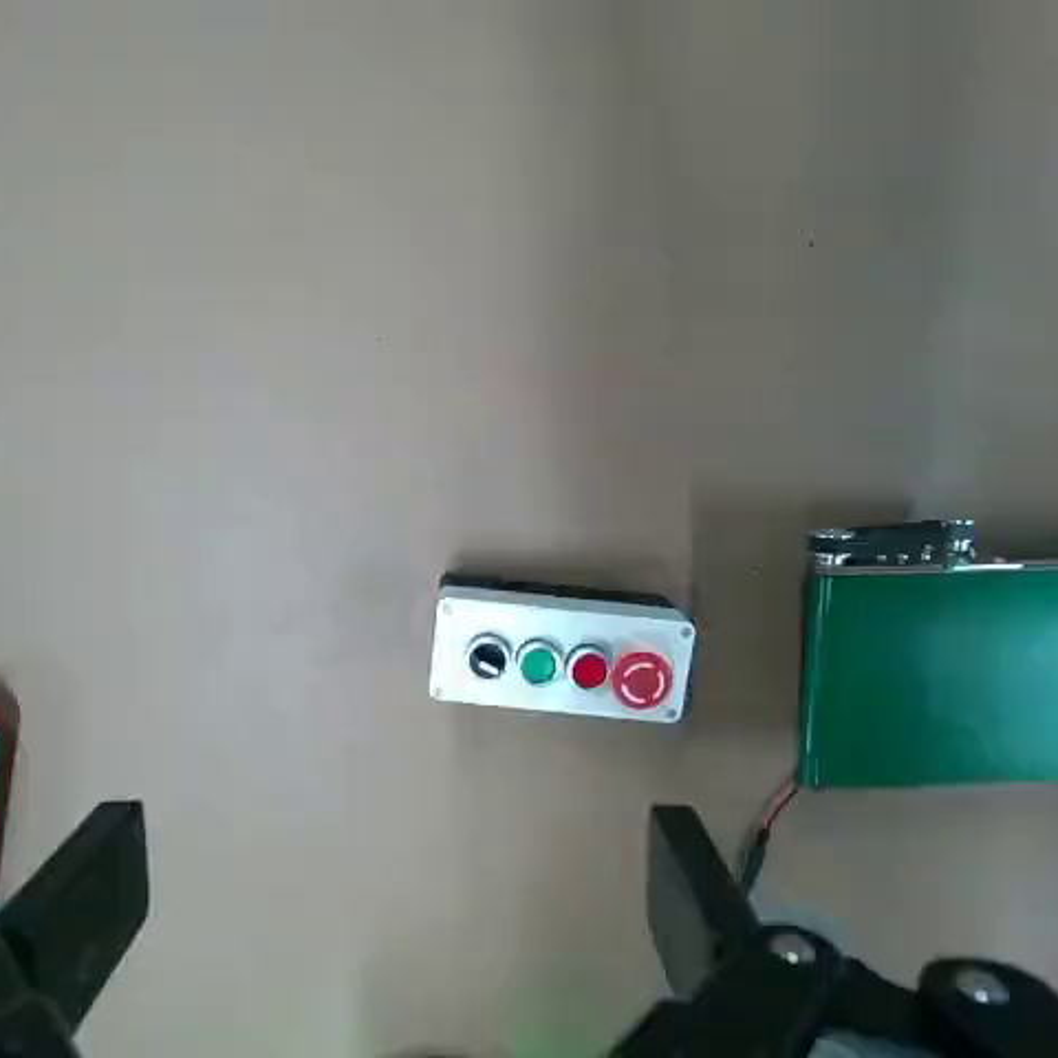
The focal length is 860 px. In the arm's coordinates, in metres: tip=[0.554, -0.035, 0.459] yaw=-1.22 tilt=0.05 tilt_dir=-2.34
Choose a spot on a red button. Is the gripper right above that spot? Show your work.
Red button: at (644, 677)
Where the gripper would land: (433, 500)
Error right in the picture ≈ 0.135 m
Error up in the picture ≈ -0.105 m
Picture right, in the arm's axes = (cos(yaw), sin(yaw)) = (cos(-1.22), sin(-1.22)) = (0.344, -0.939)
Picture up, in the arm's axes = (-sin(yaw), cos(yaw)) = (0.939, 0.344)
Move = error right × picture right + error up × picture up = 0.135 × (0.344, -0.939) + (-0.105) × (0.939, 0.344) = (-0.052, -0.163) m
New position = tip + move = (0.554, -0.035) + (-0.052, -0.163) = (0.502, -0.198) m
Distance to move = √((-0.052)² + (-0.163)²) = 0.171 m
Lined up (within 0.02 m)? 0.171 ≥ 0.02, so no
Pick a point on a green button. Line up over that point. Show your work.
Green button: at (541, 662)
Where the gripper would land: (433, 500)
Error right in the picture ≈ 0.070 m
Error up in the picture ≈ -0.097 m
Picture right, in the arm's axes = (cos(yaw), sin(yaw)) = (cos(-1.22), sin(-1.22)) = (0.344, -0.939)
Picture up, in the arm's axes = (-sin(yaw), cos(yaw)) = (0.939, 0.344)
Move = error right × picture right + error up × picture up = 0.070 × (0.344, -0.939) + (-0.097) × (0.939, 0.344) = (-0.067, -0.099) m
New position = tip + move = (0.554, -0.035) + (-0.067, -0.099) = (0.487, -0.134) m
Distance to move = √((-0.067)² + (-0.099)²) = 0.120 m
Already lined up (within 0.02 m)? 0.120 ≥ 0.02, so no
